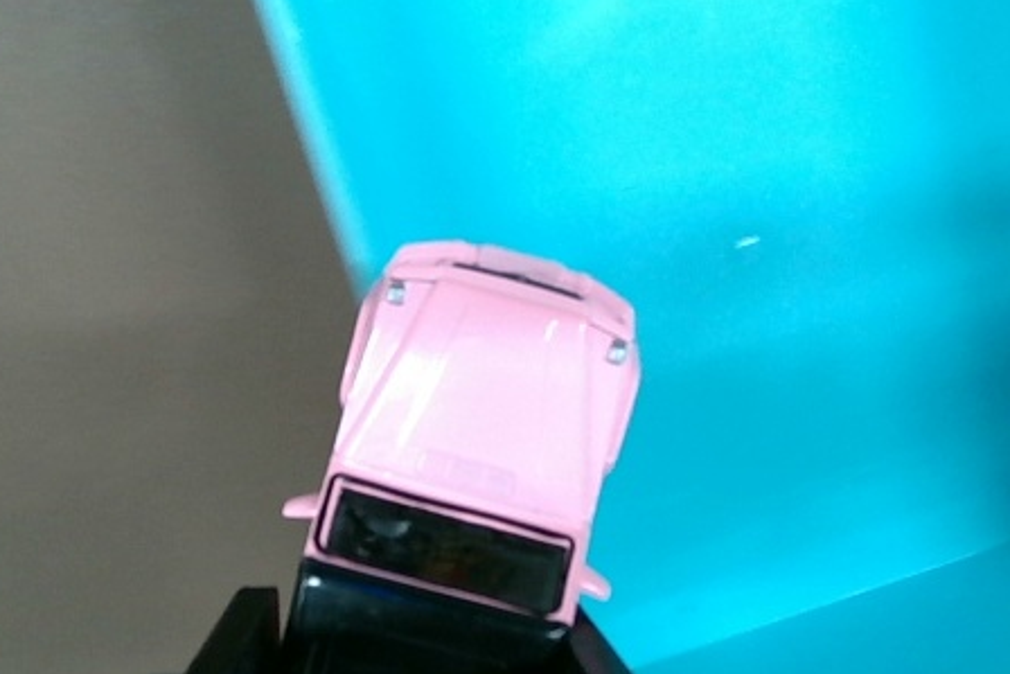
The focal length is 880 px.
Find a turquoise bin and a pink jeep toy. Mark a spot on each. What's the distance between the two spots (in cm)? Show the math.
Turquoise bin: at (814, 57), depth ~ 30.4 cm
Pink jeep toy: at (494, 370), depth ~ 14.7 cm
Gap in the image plane ~ 15.3 cm
Depth gap = 30.4 - 14.7 = 15.7 cm
Straight-line distance = sqrt(gap in the image plane**2 + depth gap**2) = sqrt(15.3**2 + 15.7**2) = 21.9 cm
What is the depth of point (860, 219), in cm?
31.9
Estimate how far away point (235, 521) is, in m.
0.325
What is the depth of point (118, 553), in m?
0.323
